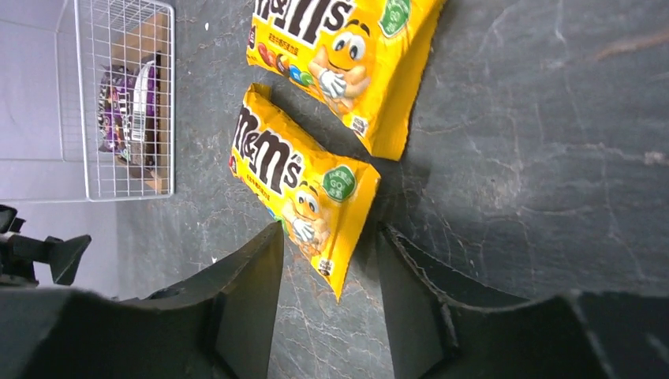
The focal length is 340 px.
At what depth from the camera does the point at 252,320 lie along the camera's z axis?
3.58 inches

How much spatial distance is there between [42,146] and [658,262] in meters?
0.858

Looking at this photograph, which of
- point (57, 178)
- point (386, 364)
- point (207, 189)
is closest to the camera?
point (386, 364)

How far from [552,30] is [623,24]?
0.054ft

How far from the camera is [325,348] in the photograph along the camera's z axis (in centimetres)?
19.2

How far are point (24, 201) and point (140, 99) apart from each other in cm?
50.9

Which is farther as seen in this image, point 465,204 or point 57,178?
point 57,178

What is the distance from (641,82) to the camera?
86mm

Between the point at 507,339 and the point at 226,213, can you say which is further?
the point at 226,213

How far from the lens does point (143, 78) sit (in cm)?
34.9

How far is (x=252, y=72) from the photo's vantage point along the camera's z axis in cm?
23.4

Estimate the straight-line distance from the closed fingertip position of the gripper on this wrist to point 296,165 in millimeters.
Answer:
34

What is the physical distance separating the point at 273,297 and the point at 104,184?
746 mm

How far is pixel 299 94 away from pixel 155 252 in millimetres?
377

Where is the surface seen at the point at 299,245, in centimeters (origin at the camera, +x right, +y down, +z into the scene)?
(-1.7, 2.7, 17.2)

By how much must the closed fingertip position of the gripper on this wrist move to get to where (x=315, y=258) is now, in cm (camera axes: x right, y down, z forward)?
(-0.7, 1.6, 1.6)

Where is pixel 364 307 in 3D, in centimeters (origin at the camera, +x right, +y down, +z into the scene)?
(1.5, 5.7, 16.6)

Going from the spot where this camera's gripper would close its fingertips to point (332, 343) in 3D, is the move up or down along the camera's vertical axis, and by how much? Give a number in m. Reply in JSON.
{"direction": "down", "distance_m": 0.067}

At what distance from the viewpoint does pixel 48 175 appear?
0.666 m

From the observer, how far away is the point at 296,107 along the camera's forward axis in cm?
19.8

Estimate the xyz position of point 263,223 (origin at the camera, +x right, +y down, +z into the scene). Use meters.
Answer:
(-0.047, 0.022, 0.235)

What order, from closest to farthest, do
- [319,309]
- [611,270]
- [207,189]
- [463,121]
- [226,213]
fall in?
[611,270] < [463,121] < [319,309] < [226,213] < [207,189]

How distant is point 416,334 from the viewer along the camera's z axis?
79 millimetres

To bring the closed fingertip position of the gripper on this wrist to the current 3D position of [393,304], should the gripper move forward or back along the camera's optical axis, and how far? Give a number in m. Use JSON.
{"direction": "back", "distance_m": 0.042}

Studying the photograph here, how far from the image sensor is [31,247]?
1.576 ft

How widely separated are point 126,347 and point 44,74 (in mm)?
807

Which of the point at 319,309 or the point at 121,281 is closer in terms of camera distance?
the point at 319,309
